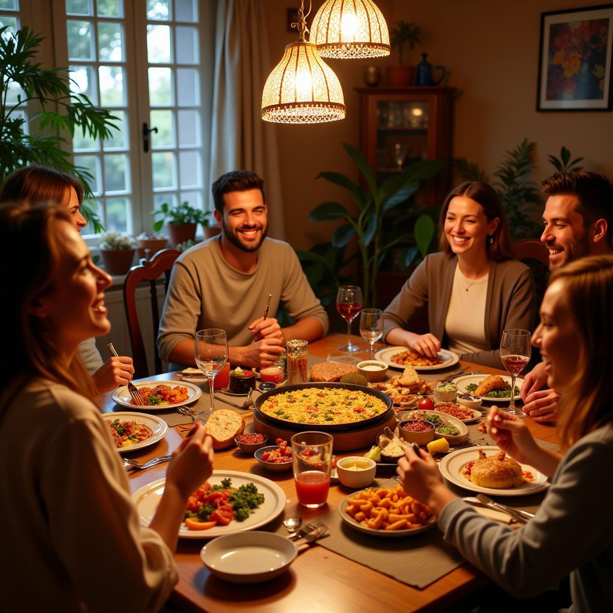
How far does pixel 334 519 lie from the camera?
1.52 m

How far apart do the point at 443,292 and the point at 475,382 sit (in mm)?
807

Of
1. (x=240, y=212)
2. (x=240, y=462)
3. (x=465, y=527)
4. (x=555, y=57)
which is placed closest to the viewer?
(x=465, y=527)

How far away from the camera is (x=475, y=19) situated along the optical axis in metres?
5.21

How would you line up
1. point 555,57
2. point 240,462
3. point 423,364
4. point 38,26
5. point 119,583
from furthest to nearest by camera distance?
point 555,57 > point 38,26 > point 423,364 > point 240,462 > point 119,583

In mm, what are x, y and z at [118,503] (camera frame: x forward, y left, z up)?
(1110, 291, -306)

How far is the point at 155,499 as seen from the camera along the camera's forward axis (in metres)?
1.55

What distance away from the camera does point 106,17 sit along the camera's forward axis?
422 cm

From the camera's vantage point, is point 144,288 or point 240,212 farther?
point 144,288

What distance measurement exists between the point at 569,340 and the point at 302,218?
4.24 meters

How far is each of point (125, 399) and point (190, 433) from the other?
2.85 ft

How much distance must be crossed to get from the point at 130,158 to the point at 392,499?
11.5ft

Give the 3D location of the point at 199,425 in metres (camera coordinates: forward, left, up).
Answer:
(1.38, 0.21, -0.23)

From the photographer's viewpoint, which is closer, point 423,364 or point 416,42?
point 423,364

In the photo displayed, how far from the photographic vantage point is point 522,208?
16.7 feet

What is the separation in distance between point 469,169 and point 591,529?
442cm

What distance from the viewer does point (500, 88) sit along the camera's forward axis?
203 inches

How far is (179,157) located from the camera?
4.77 meters

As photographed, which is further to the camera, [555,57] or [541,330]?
[555,57]

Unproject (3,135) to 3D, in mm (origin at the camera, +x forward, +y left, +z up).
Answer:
(3289, 1392, 786)

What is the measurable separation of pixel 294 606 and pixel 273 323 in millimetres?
1405

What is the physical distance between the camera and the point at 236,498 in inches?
60.3

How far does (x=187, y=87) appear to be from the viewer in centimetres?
472
